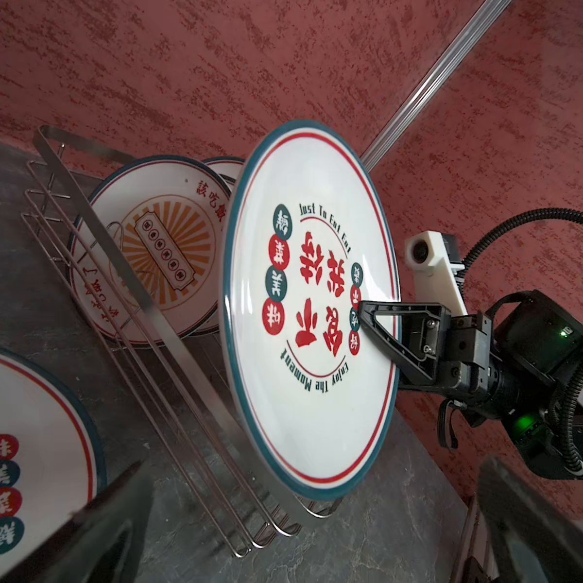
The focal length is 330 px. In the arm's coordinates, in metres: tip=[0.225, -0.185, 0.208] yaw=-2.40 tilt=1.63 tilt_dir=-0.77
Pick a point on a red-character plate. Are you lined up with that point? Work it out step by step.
Red-character plate: at (307, 260)
Where the gripper would land, going straight down: below the image
Error right in the image ≈ -0.018 m
Error up in the image ≈ 0.122 m
Image right, in the arm's axes = (cos(yaw), sin(yaw)) = (cos(-2.40), sin(-2.40)) = (-0.737, -0.675)
Image up, in the arm's axes = (-sin(yaw), cos(yaw)) = (0.675, -0.737)
Move = error right × image right + error up × image up = -0.018 × (-0.737, -0.675) + 0.122 × (0.675, -0.737) = (0.096, -0.078) m
Target = tip + move = (0.225, -0.185) + (0.096, -0.078) = (0.321, -0.263) m
Distance to move = √(0.096² + (-0.078)²) = 0.124 m
Lined up (within 0.02 m)? 0.124 ≥ 0.02, so no
